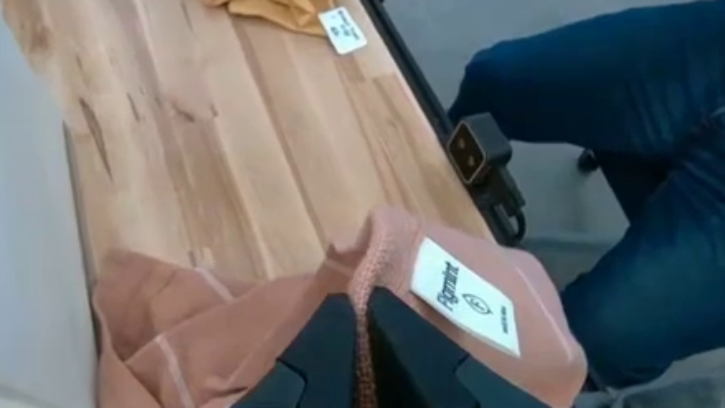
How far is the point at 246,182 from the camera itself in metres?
0.459

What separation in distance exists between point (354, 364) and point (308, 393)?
0.014 m

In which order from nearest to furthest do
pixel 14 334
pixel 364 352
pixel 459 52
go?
1. pixel 364 352
2. pixel 14 334
3. pixel 459 52

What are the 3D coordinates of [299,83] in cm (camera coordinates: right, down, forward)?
(-6.2, -11.7, 52.4)

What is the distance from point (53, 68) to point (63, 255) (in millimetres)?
234

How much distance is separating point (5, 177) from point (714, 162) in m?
0.829

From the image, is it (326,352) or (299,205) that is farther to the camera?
(299,205)

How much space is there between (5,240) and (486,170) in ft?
1.140

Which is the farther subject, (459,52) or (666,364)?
(459,52)

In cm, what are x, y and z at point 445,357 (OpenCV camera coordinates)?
(1.2, 2.2, 7.7)

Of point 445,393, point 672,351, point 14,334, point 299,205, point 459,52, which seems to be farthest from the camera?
point 459,52

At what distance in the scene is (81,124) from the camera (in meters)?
0.465

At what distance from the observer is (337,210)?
1.498ft

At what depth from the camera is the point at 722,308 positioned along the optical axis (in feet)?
2.356

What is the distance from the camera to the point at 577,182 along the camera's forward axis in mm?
1559

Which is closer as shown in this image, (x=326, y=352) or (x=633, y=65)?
(x=326, y=352)

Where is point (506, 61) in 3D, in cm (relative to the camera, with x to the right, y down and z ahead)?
(24.0, -24.0, 95.0)

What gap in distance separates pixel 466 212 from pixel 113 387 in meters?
0.314

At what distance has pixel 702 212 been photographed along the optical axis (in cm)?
75.0

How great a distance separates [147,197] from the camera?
43.8 cm

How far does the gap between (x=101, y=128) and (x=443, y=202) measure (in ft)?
1.030

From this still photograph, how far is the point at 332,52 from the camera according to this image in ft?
1.808

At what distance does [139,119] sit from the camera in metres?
0.477
